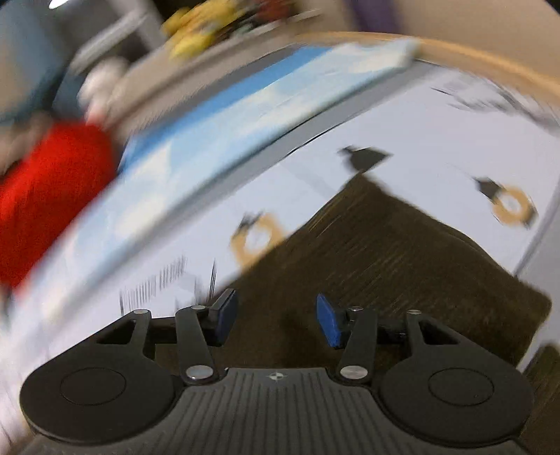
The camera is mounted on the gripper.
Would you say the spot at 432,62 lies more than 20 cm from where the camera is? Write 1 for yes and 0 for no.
1
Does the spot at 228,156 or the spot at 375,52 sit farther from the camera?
spot at 375,52
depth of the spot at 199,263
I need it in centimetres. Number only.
30.9
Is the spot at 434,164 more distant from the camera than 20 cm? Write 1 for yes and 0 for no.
1
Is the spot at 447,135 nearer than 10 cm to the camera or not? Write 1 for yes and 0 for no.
0
